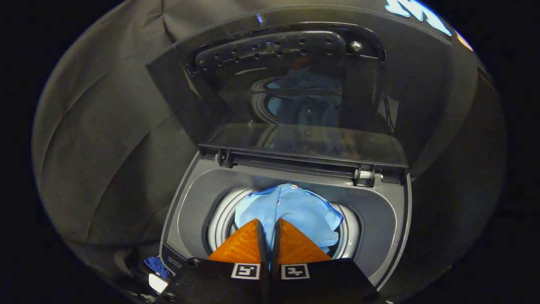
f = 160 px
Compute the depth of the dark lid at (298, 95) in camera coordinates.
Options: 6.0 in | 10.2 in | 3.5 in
6.0 in
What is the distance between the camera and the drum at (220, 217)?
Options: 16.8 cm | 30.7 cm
30.7 cm
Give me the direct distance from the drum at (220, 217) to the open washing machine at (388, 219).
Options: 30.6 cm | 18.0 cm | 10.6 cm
30.6 cm
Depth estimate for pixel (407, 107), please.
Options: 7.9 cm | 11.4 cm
11.4 cm
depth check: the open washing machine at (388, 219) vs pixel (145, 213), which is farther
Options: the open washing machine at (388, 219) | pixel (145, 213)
pixel (145, 213)
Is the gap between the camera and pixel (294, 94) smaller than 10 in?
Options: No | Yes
Yes
